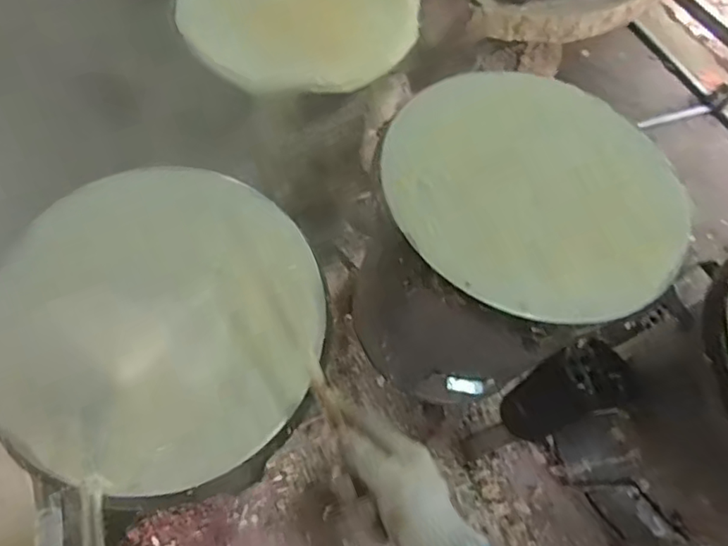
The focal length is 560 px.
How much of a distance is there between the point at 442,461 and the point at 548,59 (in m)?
1.046

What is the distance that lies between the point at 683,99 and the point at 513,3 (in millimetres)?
1331

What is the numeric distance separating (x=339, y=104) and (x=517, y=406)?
0.643 m

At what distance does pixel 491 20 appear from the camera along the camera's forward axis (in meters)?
1.104

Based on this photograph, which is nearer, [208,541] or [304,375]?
[304,375]

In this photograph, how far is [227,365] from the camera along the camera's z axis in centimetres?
62.9

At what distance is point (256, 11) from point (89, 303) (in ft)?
1.736

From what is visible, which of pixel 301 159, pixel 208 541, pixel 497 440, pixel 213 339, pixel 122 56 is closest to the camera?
pixel 213 339

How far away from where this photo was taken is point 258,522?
1298mm

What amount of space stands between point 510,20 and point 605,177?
47.3cm

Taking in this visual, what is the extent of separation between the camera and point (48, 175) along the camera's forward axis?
2.083 metres

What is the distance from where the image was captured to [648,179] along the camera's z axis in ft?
2.664

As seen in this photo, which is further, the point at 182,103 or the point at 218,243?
the point at 182,103

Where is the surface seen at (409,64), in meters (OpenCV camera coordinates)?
(0.115, -0.559, 1.472)

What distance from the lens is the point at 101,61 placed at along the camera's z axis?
7.266 feet

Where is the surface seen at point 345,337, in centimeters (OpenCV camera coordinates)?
(-5.7, 16.3, 147.6)

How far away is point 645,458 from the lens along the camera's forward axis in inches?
36.39

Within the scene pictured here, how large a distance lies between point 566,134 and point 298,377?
1.684ft

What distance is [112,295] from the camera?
62.0 centimetres

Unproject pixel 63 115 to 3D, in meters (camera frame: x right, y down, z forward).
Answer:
(-1.252, -0.648, 2.099)

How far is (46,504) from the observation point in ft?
1.975

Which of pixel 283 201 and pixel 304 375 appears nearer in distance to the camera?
pixel 304 375

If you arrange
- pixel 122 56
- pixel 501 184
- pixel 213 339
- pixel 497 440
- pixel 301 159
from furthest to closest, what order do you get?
pixel 122 56
pixel 497 440
pixel 301 159
pixel 501 184
pixel 213 339
